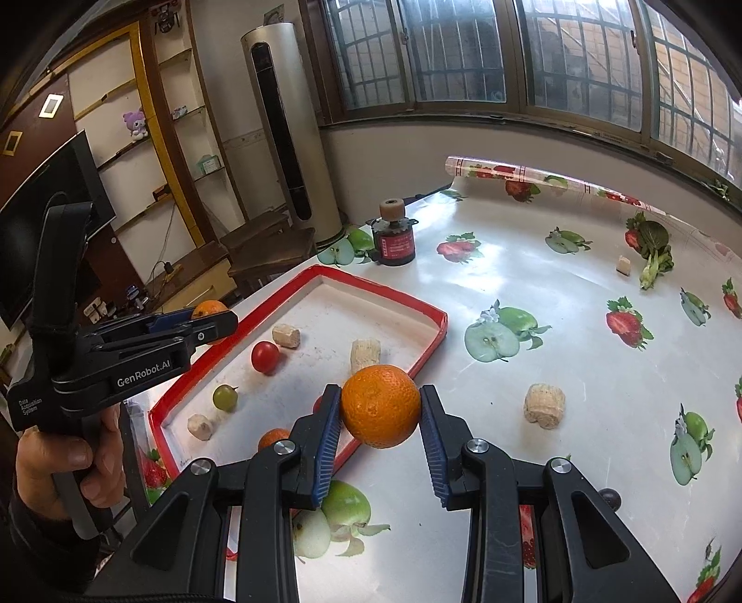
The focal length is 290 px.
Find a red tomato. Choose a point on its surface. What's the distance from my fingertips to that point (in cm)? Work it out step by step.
Where the fingertips would meet: pixel (381, 398), depth ≈ 12.9 cm
Red tomato: pixel (265, 356), depth ≈ 28.0 cm
Ahead = object depth - fingertip depth = 28.0 - 12.9 = 15.1 cm
Right of the fingertips ≈ -11.8 cm
Down from the fingertips ≈ 0.2 cm
Distance = √(ahead² + right² + down²) = √(15.1² + (-11.8)² + 0.2²) = 19.2 cm
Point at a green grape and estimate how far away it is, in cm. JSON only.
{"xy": [225, 398], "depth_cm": 25.2}
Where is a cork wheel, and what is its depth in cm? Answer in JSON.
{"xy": [392, 208], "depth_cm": 35.0}
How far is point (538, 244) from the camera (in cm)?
39.3
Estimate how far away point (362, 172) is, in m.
1.801
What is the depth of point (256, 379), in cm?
28.7
